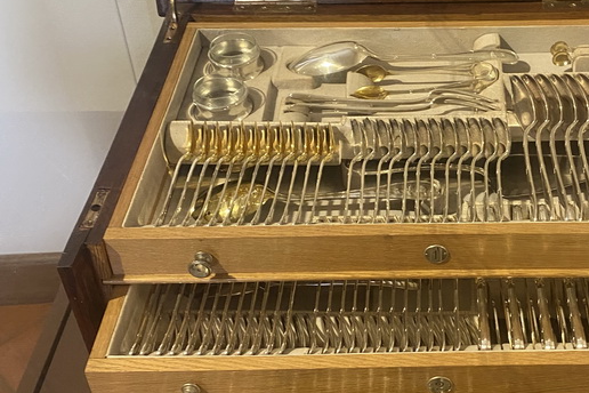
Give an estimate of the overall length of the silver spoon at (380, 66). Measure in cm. ~21.4 cm
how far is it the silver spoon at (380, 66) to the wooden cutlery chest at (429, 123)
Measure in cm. ~11.3 cm
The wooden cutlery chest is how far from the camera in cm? ~105.4 cm
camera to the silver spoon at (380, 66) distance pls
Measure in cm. ~114.2 cm
